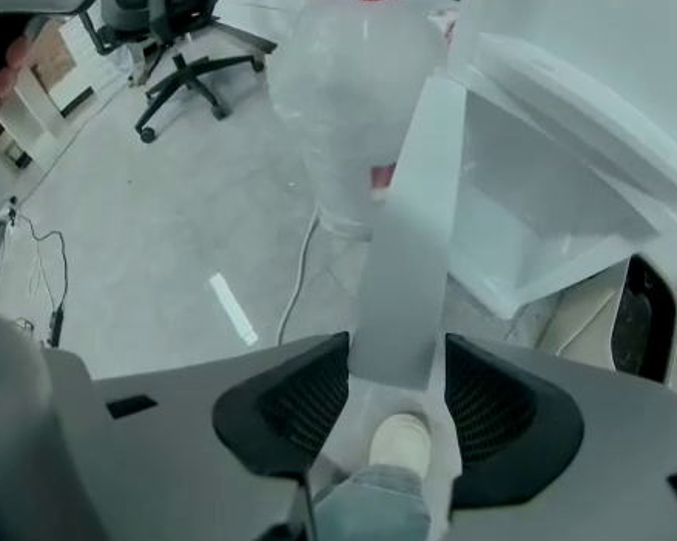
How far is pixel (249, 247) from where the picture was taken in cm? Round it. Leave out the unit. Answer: 60
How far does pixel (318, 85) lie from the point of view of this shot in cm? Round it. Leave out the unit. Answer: 22
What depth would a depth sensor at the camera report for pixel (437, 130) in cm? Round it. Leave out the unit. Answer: 14
